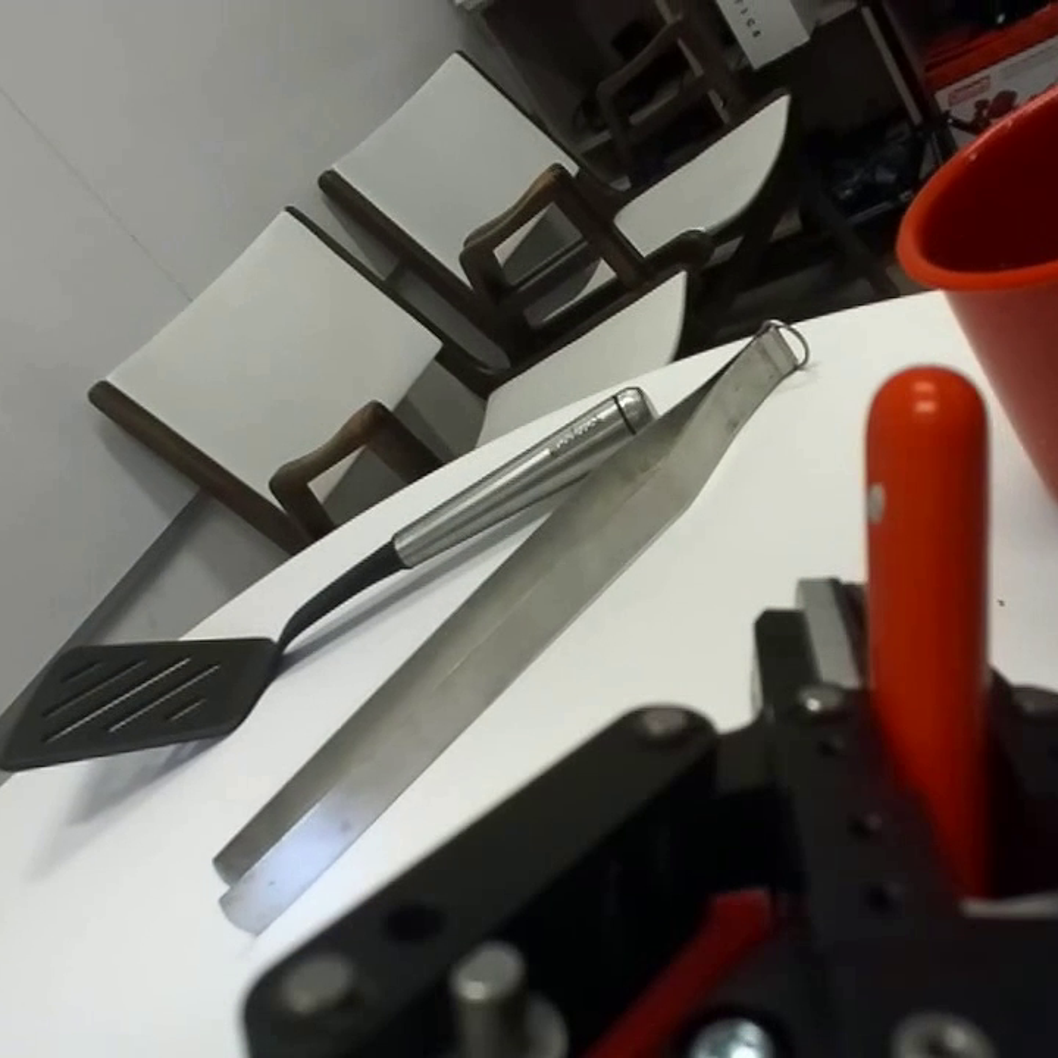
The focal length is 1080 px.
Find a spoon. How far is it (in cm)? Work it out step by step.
Location: (927, 557)
Endpoints: (869, 631), (986, 631)
Size in pixels = 986 − 869 = 117 px
Real size ≈ 1.3 cm
Distance from the camera = focal length × real size / size in pixels = 1080 × 1.3 / 117 = 12.0 cm
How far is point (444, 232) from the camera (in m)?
1.97
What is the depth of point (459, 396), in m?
1.94
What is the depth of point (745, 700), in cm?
29.0
